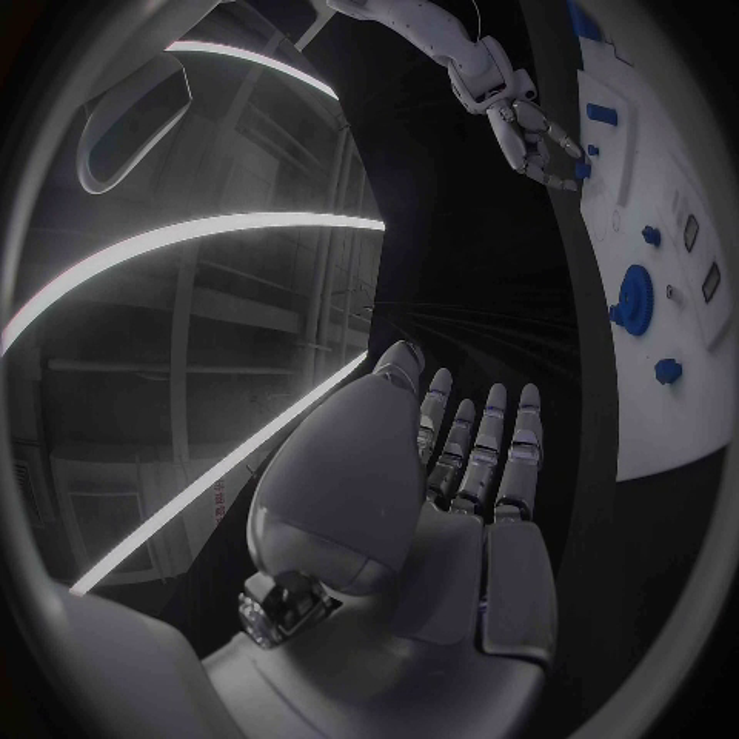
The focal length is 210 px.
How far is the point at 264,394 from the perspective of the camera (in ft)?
7.344

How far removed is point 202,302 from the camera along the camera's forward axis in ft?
4.927
